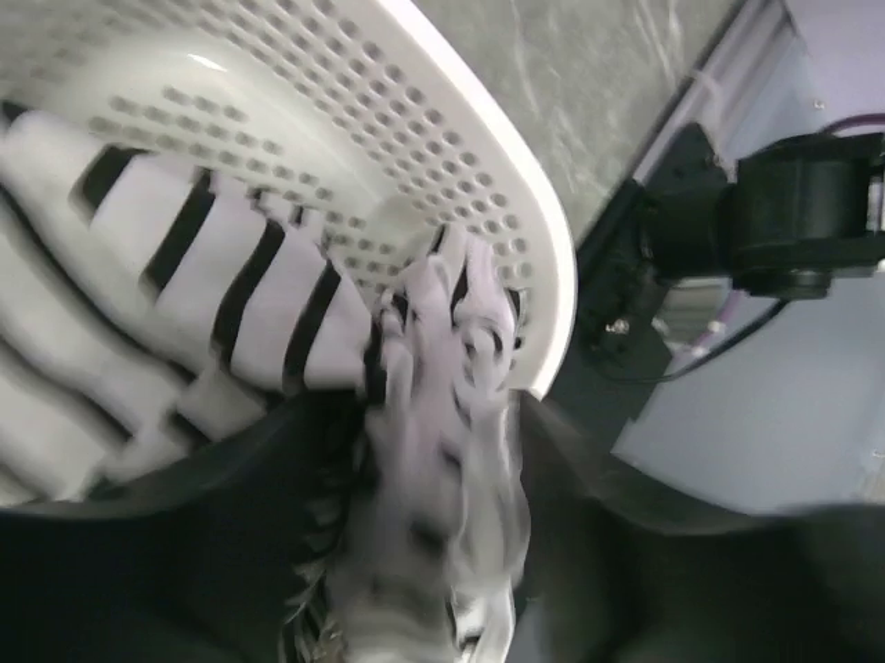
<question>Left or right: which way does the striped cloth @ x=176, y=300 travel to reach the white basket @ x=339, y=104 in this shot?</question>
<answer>right</answer>
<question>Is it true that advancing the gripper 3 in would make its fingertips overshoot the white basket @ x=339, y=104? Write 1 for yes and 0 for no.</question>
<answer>0</answer>
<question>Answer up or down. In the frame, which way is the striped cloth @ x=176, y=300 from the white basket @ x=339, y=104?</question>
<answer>down</answer>
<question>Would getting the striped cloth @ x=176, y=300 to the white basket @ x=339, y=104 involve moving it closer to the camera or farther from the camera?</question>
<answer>farther</answer>
